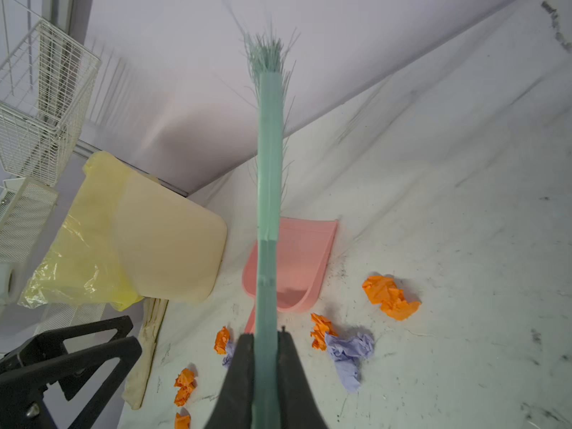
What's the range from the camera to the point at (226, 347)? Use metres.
~0.386 metres.
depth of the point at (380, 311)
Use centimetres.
~26.1 centimetres.
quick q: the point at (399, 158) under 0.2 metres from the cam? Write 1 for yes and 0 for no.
0
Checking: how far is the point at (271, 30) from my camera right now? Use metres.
~0.342 metres.
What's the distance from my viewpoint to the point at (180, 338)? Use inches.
~19.8 inches.
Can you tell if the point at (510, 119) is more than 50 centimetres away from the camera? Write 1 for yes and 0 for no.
0
